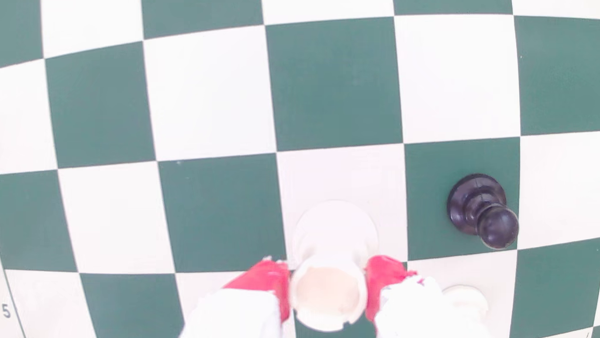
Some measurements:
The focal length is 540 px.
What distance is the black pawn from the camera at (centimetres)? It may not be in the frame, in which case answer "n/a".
14.0
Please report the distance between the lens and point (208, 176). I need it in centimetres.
16.2
